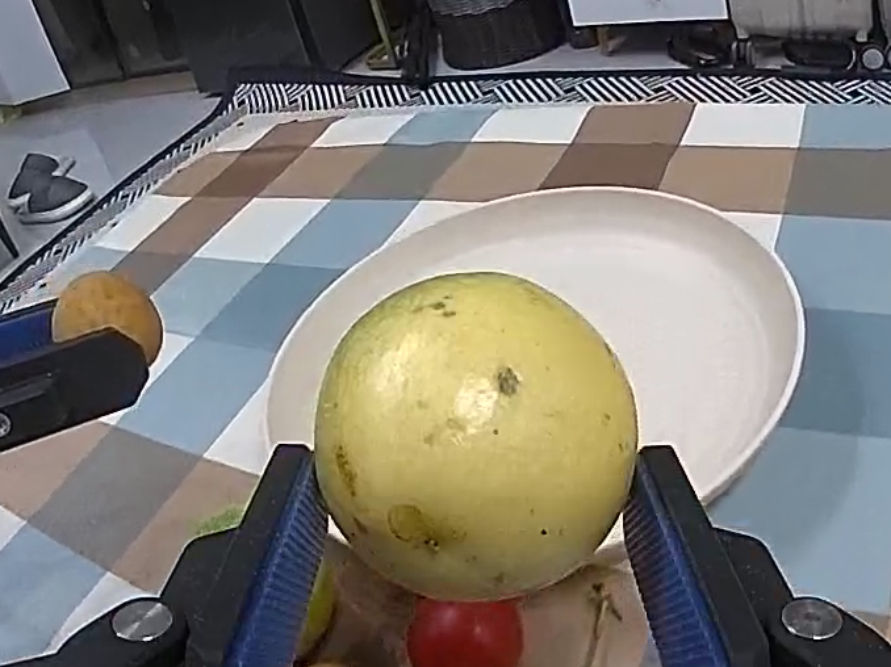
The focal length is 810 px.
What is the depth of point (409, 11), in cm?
206.8
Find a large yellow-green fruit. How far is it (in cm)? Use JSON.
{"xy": [475, 443], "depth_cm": 9.5}
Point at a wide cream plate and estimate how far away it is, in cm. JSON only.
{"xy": [686, 294], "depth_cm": 31.3}
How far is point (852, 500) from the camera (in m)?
0.219
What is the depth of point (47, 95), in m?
2.851
